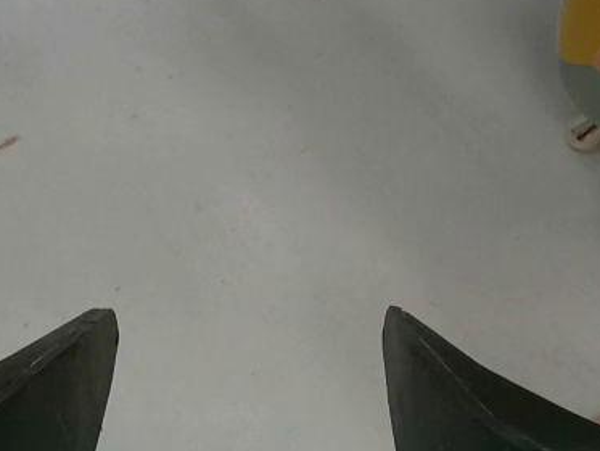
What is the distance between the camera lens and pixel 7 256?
17.29 inches

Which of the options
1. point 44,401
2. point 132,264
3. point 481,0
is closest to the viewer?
point 44,401

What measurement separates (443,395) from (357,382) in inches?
10.70

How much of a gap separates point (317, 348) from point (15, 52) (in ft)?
1.24

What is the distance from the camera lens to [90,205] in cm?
45.1

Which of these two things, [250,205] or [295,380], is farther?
[250,205]

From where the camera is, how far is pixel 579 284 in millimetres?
374

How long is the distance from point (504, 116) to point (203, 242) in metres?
0.22

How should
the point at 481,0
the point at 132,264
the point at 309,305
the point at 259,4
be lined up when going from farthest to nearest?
the point at 259,4
the point at 481,0
the point at 132,264
the point at 309,305

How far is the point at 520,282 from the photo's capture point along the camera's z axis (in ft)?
1.25

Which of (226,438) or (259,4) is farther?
(259,4)

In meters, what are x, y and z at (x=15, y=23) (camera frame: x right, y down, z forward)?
(-0.255, -0.180, 0.559)

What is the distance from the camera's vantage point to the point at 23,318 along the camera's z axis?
0.41 meters

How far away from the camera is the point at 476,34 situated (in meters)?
0.48

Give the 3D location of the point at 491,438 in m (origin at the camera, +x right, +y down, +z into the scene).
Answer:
(0.024, 0.027, 0.079)

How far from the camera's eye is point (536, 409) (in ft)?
0.29

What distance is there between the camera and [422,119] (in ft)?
1.47

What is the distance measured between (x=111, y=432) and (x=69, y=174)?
0.20 metres

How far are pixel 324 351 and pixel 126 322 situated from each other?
130mm

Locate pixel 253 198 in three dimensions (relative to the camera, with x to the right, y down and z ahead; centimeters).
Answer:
(-3.2, -1.8, 43.4)

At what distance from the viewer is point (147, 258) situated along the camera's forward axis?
0.42 m

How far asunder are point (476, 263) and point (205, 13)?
30.7 centimetres
